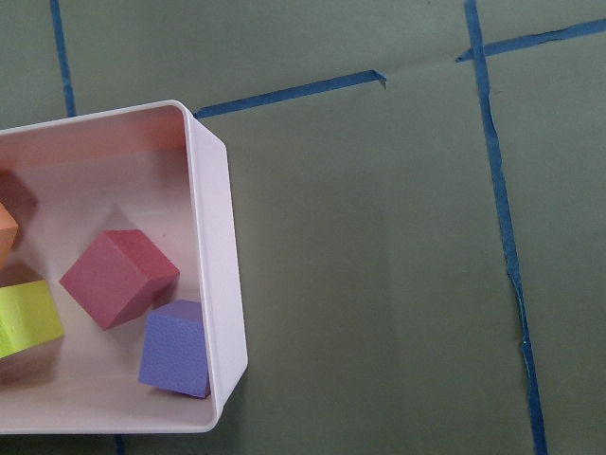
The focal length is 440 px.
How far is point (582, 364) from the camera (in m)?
0.37
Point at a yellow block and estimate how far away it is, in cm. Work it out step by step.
Location: (30, 322)
Endpoints: (12, 286), (32, 346)
Span in the image = sqrt((32 - 12)^2 + (346 - 286)^2) = 63 px
Physical span ≈ 6.0 cm
Distance from the camera = focal length * physical span / span in the image = 440 * 6.0 / 63 = 41.9 cm
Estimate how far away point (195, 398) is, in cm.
36.7
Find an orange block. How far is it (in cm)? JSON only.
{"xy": [9, 227], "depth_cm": 41.7}
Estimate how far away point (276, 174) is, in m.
0.41
